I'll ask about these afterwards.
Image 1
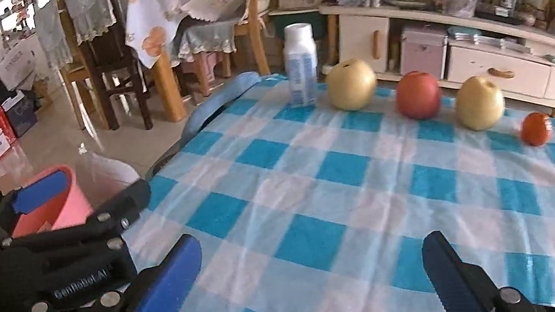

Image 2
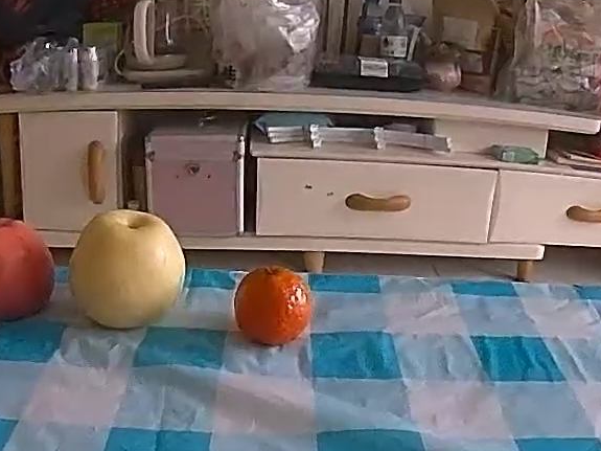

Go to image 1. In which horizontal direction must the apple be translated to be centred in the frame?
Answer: left
